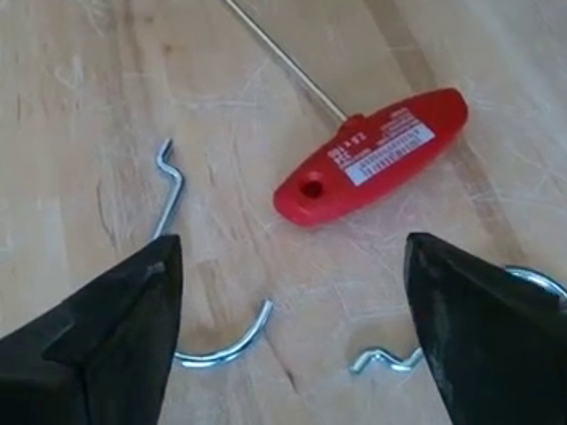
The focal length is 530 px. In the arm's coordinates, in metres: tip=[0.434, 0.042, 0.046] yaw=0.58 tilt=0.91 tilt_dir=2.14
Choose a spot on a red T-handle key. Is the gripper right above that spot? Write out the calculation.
Red T-handle key: pixel (367, 159)
Spot straight below the gripper: (279, 328)
Offset right in the image ≈ 0.028 m
Offset up in the image ≈ 0.048 m
Image right, in the arm's axes = (cos(yaw), sin(yaw)) = (cos(0.58), sin(0.58)) = (0.836, 0.548)
Image up, in the arm's axes = (-sin(yaw), cos(yaw)) = (-0.548, 0.836)
Move = offset right × image right + offset up × image up = 0.028 × (0.836, 0.548) + 0.048 × (-0.548, 0.836) = (-0.003, 0.055) m
New position = tip + move = (0.434, 0.042) + (-0.003, 0.055) = (0.431, 0.097) m
Length of the move = √((-0.003)² + 0.055²) = 0.055 m
Lined up (within 0.02 m)? 0.055 ≥ 0.02, so no
